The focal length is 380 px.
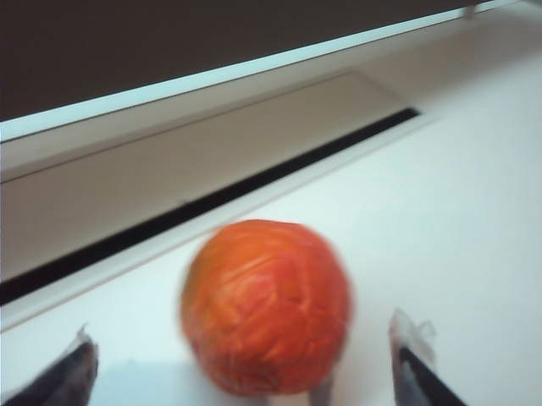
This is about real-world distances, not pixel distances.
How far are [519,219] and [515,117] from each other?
15.8 centimetres

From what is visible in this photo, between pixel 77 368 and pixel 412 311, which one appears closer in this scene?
pixel 77 368

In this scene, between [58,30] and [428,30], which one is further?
[428,30]

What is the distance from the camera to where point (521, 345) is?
0.206 meters

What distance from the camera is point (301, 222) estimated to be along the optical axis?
252 millimetres

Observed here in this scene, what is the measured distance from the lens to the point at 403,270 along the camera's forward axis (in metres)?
0.234

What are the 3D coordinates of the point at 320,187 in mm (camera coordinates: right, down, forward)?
(31, -12, 278)

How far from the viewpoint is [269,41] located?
0.366 meters

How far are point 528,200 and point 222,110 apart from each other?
255mm

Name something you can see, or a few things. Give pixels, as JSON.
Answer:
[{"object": "orange fruit", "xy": [267, 307]}]

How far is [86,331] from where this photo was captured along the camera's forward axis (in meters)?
0.186

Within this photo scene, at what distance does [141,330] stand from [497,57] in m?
0.520

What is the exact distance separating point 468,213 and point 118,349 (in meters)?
0.239

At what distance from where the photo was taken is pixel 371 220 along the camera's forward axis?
260 millimetres

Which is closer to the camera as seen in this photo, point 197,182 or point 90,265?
point 90,265

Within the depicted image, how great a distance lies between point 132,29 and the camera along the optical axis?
276mm

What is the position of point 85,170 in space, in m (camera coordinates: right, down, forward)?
(-0.131, -0.023, 0.263)

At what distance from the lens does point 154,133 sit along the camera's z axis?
0.986ft
